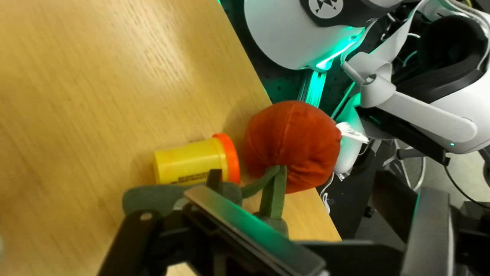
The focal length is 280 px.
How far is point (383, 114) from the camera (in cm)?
40.4
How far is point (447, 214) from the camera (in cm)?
10.8
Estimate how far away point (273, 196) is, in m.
0.215
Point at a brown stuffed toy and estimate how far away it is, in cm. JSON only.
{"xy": [293, 136], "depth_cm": 20.7}
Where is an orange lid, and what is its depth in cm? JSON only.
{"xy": [230, 151], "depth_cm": 20.5}
